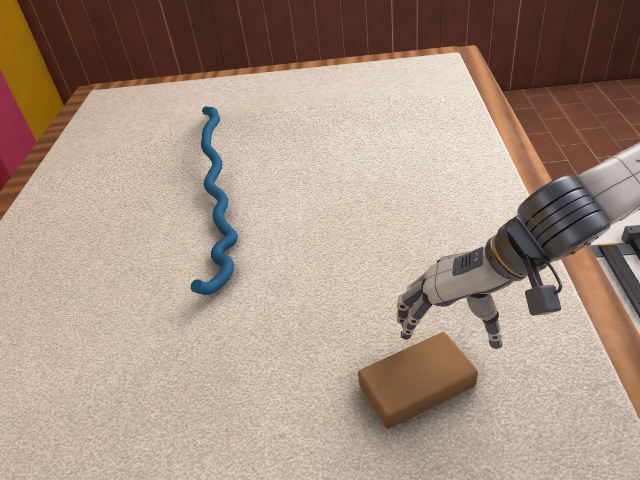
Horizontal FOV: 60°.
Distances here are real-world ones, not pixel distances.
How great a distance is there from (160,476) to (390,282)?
0.444m

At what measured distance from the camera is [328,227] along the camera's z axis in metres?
1.034

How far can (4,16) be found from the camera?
248.1 centimetres

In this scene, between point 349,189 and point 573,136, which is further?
point 573,136

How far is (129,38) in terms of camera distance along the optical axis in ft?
8.878

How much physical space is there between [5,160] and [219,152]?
1.438 metres

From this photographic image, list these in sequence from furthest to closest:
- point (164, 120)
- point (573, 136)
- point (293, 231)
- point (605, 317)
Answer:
1. point (573, 136)
2. point (164, 120)
3. point (293, 231)
4. point (605, 317)

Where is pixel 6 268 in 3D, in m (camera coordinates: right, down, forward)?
(-0.591, 0.054, 1.044)

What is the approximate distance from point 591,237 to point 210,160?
896mm

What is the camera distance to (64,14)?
263.1 centimetres

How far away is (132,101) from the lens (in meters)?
1.548

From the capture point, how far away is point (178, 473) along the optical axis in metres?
0.696

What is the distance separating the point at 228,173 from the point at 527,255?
2.499ft

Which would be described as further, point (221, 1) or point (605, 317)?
point (221, 1)

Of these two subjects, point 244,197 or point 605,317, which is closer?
point 605,317

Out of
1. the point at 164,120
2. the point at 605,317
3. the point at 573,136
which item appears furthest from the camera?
the point at 573,136

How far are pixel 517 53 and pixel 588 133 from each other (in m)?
0.562

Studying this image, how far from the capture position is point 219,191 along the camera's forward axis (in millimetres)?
1104

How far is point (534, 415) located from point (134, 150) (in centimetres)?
105.3

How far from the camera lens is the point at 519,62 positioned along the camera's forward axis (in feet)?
9.150

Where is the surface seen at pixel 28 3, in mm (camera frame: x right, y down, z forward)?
(-1367, -1109, 2598)

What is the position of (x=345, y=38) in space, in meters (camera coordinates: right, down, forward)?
(0.125, -0.985, 2.708)

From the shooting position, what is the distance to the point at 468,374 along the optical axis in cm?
72.0
